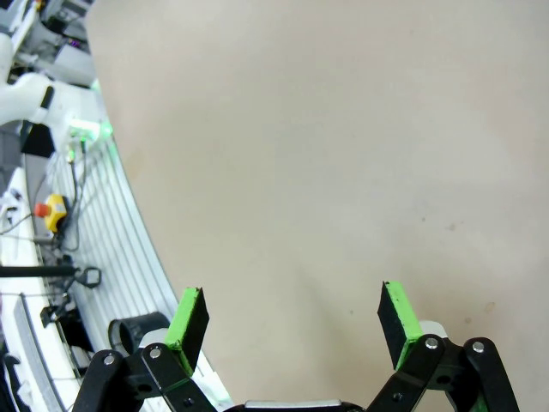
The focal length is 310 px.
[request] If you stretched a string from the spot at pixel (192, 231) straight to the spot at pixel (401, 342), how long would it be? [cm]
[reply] 29.5
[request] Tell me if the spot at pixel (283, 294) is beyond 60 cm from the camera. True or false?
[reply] false
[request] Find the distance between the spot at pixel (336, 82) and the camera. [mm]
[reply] 292
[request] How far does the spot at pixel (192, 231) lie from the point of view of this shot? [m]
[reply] 0.357
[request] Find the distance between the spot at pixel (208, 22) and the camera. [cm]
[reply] 38.2
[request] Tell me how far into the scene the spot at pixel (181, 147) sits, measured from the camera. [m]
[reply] 0.377
